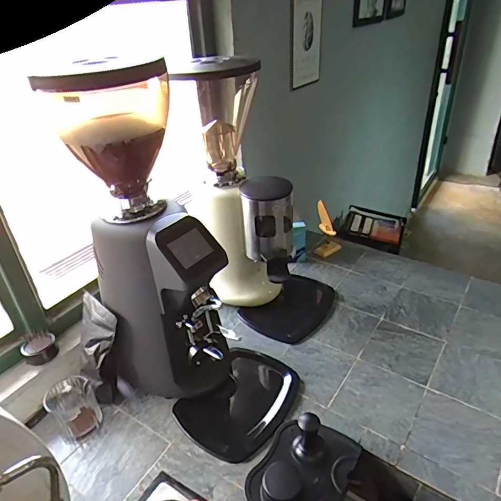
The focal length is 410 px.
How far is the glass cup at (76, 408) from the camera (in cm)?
79.0
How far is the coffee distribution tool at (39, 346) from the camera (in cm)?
83.5
